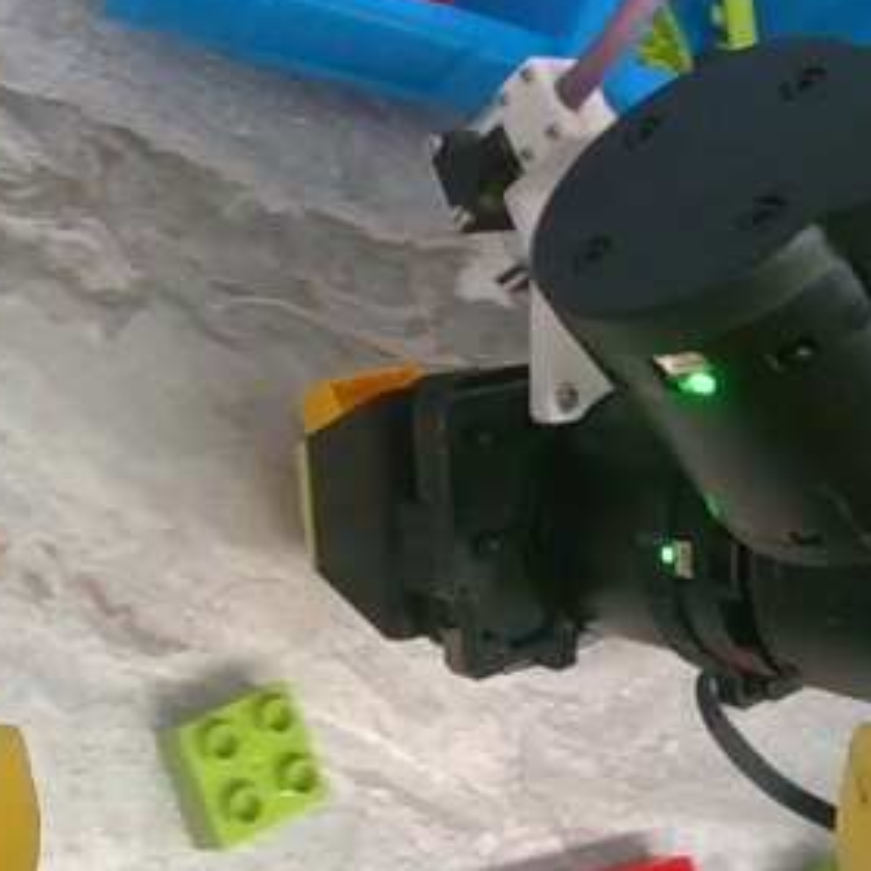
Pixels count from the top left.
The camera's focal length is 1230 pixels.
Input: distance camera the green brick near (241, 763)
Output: About 303 millimeters
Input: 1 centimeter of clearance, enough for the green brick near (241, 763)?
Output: No
